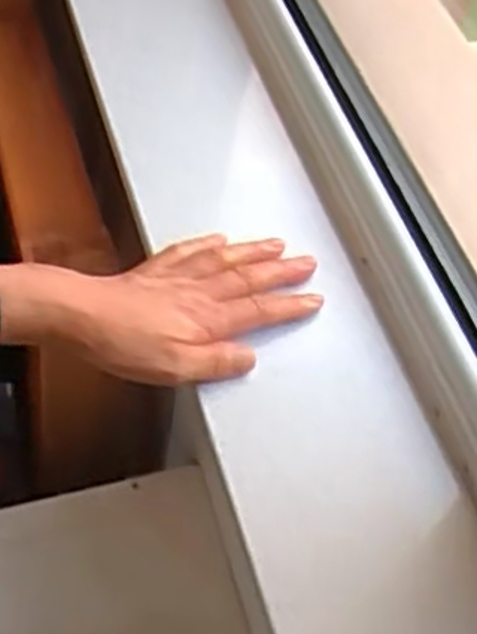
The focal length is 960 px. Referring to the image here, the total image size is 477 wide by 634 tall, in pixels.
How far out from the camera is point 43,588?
715mm

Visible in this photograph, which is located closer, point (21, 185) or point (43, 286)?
point (43, 286)

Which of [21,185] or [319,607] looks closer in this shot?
[319,607]

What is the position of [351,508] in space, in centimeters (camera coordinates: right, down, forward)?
(6.1, 10.4, 55.1)

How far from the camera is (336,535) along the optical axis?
1.771 ft

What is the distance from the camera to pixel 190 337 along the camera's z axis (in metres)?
0.548

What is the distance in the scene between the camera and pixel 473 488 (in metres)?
0.551

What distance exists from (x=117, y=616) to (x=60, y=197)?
320 millimetres

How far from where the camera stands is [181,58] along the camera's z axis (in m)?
0.822

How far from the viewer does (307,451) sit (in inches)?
22.32

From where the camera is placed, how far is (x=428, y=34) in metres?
0.810

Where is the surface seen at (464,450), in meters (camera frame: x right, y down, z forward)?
(0.126, 0.073, 0.558)

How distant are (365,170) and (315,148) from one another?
6.5 cm

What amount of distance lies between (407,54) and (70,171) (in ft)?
0.968

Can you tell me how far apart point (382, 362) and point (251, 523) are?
0.439ft

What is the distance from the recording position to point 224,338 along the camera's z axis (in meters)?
0.569

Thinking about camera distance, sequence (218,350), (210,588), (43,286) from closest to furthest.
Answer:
(43,286) < (218,350) < (210,588)

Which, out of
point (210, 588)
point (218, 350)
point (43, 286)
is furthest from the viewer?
point (210, 588)

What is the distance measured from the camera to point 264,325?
596 millimetres

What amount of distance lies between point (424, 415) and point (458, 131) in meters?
0.272

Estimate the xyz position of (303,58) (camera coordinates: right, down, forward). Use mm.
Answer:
(49, -193, 705)

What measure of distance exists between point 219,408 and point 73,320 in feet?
0.363
